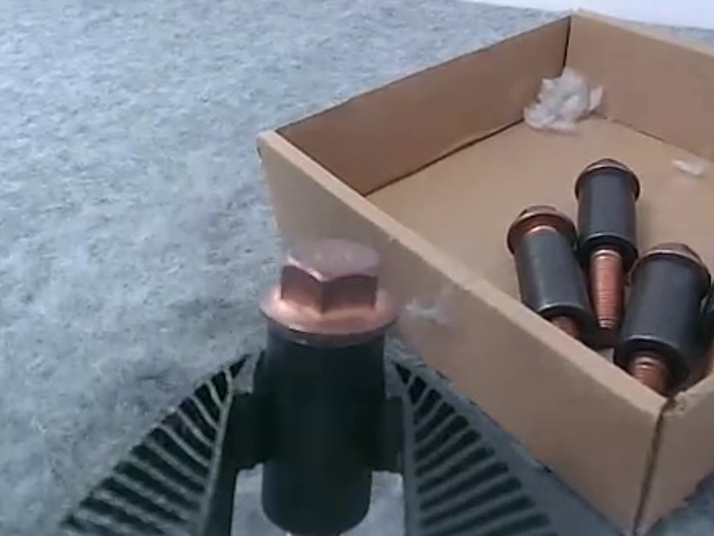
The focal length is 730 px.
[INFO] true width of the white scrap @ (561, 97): 21 mm
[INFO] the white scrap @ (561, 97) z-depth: 304 mm
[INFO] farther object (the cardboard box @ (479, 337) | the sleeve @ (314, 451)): The cardboard box
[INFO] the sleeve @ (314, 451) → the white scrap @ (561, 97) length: 228 mm
